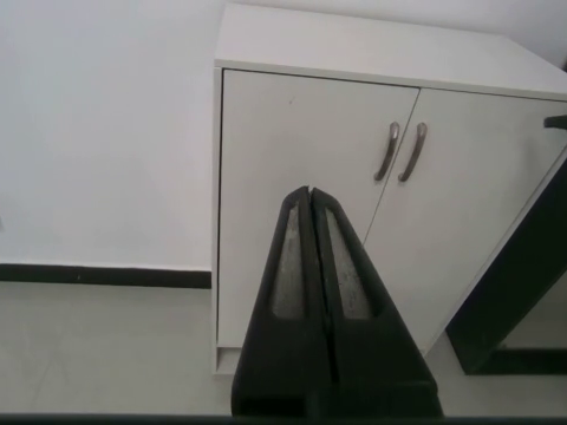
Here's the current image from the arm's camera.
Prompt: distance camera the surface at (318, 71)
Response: ~20.3 inches

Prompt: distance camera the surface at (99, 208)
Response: ~41.0 inches

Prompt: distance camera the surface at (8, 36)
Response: ~29.8 inches

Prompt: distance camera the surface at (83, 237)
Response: ~43.5 inches

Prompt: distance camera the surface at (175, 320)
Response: ~46.4 inches

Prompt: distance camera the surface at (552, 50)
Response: ~34.3 inches

